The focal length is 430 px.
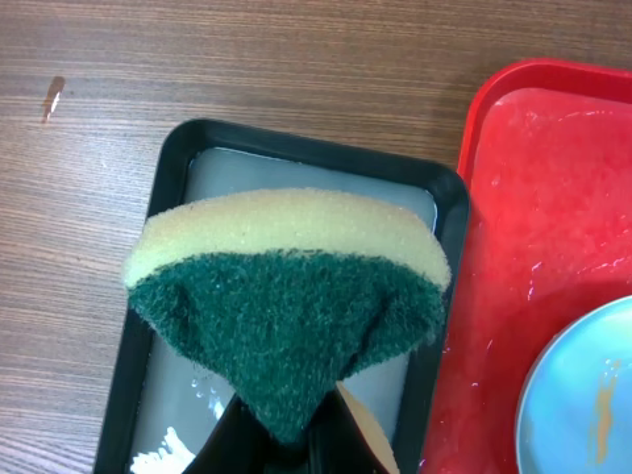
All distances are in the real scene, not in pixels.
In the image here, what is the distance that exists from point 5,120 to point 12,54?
50 millimetres

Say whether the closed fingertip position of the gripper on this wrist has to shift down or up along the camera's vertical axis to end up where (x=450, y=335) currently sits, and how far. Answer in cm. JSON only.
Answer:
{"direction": "down", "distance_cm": 3.1}

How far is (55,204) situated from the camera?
293 millimetres

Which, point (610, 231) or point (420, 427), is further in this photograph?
point (610, 231)

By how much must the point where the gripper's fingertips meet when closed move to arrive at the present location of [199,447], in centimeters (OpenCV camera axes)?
(-7.2, 10.8, 18.7)

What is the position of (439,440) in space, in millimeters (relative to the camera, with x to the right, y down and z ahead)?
(80, 134, 285)

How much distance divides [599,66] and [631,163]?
0.067 m

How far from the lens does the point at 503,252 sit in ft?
0.951

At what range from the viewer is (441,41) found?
0.300 metres

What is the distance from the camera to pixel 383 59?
11.77 inches

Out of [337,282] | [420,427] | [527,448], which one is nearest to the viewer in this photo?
[337,282]

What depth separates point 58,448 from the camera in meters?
0.284

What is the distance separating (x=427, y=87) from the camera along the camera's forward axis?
11.72 inches

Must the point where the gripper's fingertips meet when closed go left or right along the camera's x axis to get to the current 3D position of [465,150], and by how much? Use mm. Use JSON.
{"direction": "right", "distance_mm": 102}

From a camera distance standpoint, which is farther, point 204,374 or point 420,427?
point 204,374

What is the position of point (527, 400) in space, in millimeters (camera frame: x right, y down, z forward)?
(134, 104, 279)

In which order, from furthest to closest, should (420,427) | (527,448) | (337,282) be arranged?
1. (527,448)
2. (420,427)
3. (337,282)

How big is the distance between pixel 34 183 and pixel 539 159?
35.0 cm

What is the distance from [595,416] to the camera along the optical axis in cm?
28.1

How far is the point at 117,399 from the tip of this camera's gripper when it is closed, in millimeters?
207

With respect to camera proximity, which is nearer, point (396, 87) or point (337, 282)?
point (337, 282)

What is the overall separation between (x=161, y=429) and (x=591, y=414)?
0.922ft

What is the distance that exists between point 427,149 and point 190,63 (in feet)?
0.580

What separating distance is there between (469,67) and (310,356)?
11.40 inches

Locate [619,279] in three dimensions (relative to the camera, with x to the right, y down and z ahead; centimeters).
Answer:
(19.8, 2.8, 28.9)

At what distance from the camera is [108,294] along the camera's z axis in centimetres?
29.0

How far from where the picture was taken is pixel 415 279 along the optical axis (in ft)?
0.208
